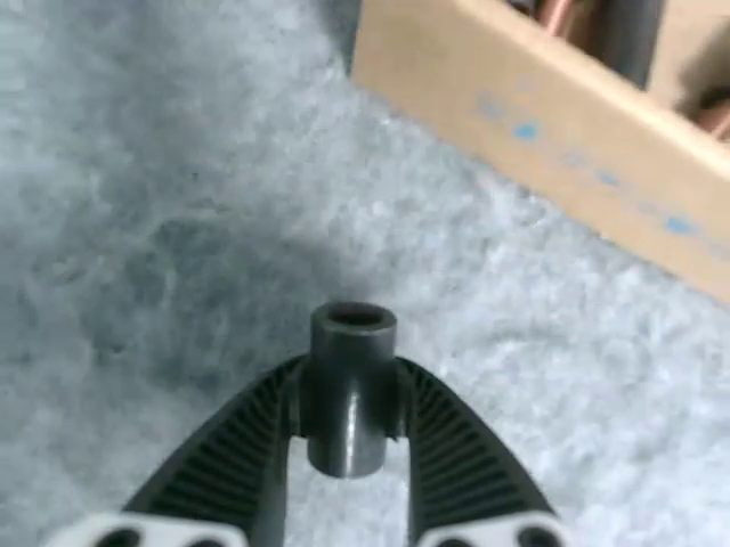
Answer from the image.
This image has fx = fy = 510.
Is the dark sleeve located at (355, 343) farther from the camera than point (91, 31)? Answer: No.
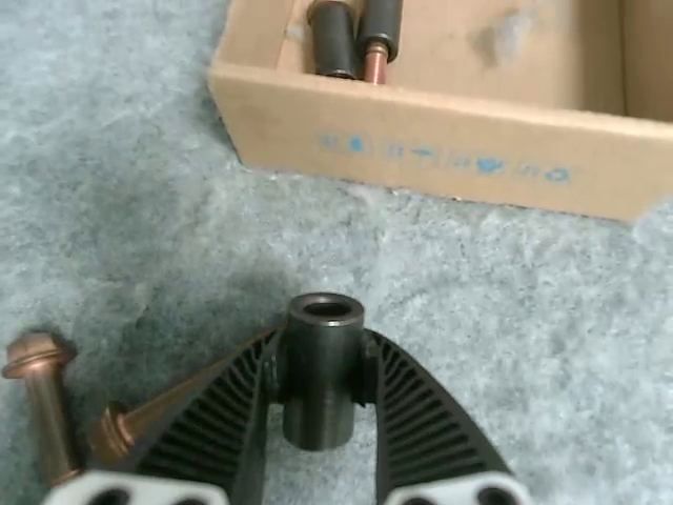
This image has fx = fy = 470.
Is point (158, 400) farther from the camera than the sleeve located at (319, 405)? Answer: Yes.
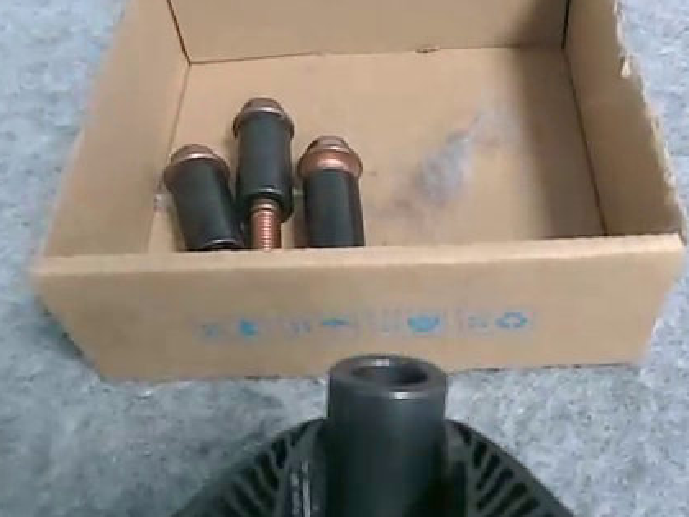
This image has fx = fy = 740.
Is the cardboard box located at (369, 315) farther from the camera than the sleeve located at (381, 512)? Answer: Yes.
